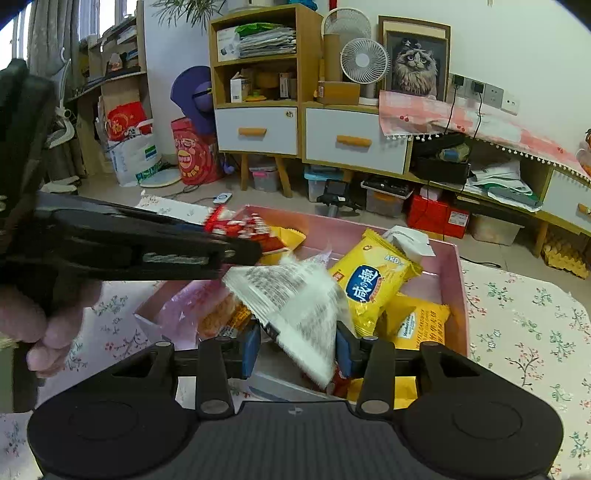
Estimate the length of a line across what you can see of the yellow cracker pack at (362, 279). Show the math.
True size ≈ 5.0 cm
Opposite edges: (338, 261), (388, 300)
Size in pixels = √((388 - 338)² + (300 - 261)²) = 63 px
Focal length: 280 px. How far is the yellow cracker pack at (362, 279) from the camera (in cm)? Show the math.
Distance from the camera = focal length × true size / size in pixels = 280 × 5.0 / 63 = 22.2 cm
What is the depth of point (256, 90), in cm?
97.2
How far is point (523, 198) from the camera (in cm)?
67.8
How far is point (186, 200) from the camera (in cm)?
116.3
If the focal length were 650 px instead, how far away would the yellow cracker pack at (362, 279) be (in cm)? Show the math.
Distance from the camera = focal length × true size / size in pixels = 650 × 5.0 / 63 = 51.6 cm
